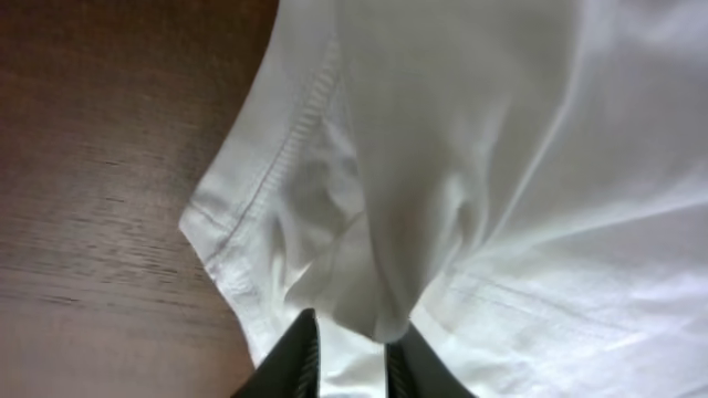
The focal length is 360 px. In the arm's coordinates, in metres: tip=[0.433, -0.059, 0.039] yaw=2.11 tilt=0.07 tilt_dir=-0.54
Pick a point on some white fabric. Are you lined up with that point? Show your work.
White fabric: at (456, 178)
Spot straight below the gripper: (359, 249)
Error right in the image: about 0.031 m
Error up in the image: about 0.027 m
Image right, in the arm's axes = (cos(yaw), sin(yaw)) = (cos(2.11), sin(2.11)) = (-0.513, 0.858)
Image up, in the arm's axes = (-sin(yaw), cos(yaw)) = (-0.858, -0.513)
Move = error right * image right + error up * image up = 0.031 * (-0.513, 0.858) + 0.027 * (-0.858, -0.513) = (-0.039, 0.013) m
New position = tip + move = (0.433, -0.059) + (-0.039, 0.013) = (0.394, -0.046) m
Distance to move = sqrt((-0.039)^2 + 0.013^2) = 0.041 m
Lined up (within 0.02 m)? 0.041 >= 0.02, so no
